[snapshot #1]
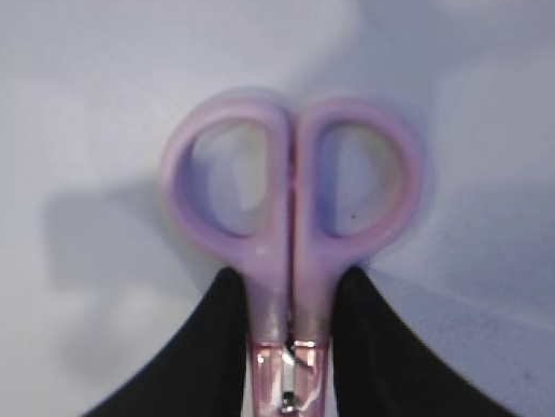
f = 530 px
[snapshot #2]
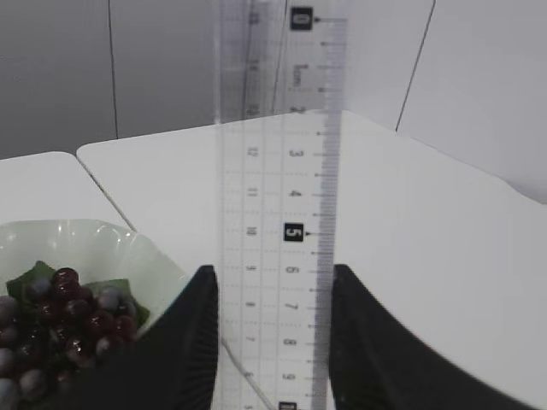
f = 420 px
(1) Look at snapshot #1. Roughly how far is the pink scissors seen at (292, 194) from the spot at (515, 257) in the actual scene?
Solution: 5.2 centimeters.
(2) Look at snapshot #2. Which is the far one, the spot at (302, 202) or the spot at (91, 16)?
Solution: The spot at (91, 16).
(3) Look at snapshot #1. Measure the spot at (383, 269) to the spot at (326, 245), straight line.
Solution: 1.6 centimeters.
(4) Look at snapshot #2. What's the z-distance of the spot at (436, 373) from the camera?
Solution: 6.8 centimeters.
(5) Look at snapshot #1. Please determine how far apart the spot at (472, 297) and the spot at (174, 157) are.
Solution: 7.5 centimeters.
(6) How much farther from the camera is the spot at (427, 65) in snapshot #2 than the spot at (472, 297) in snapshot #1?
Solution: 70.7 centimeters.
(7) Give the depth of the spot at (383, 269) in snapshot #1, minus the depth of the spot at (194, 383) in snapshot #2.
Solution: 4.0 centimeters.
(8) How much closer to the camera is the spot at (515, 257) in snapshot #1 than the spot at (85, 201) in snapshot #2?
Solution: 41.5 centimeters.
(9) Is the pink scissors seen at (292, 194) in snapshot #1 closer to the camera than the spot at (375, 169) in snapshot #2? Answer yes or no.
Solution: Yes.
